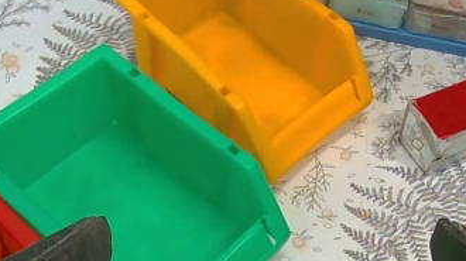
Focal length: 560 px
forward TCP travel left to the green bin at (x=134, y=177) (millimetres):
177
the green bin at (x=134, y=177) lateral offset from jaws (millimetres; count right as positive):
-106
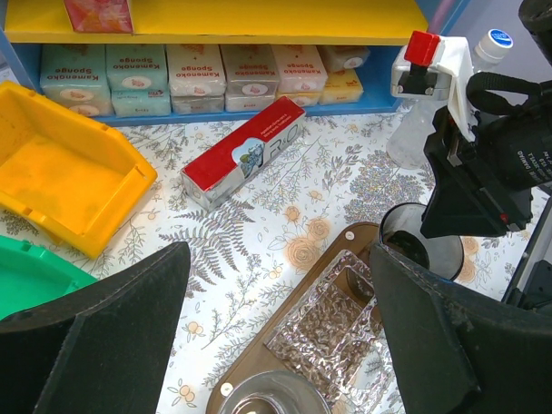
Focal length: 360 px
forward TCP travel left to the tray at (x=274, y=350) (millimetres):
35
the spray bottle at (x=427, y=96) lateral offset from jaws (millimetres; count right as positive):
99
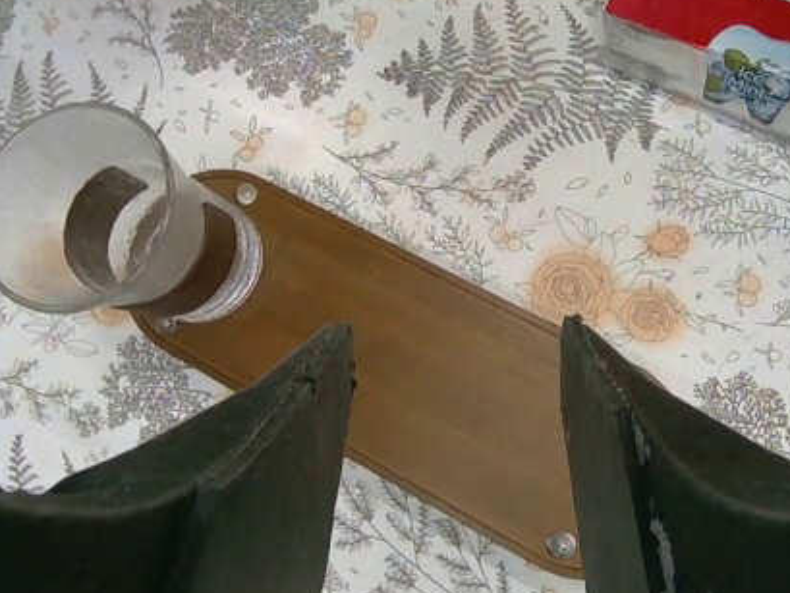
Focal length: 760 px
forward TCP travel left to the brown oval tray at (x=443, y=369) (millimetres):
106
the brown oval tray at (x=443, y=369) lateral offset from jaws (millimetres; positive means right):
-8
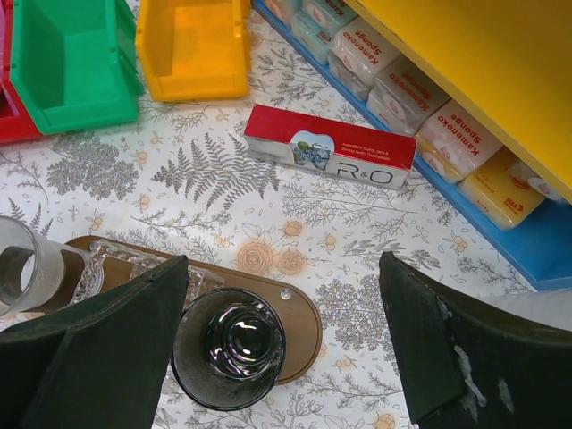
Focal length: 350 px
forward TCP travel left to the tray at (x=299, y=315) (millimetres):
71
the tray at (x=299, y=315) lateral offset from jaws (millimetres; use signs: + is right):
15
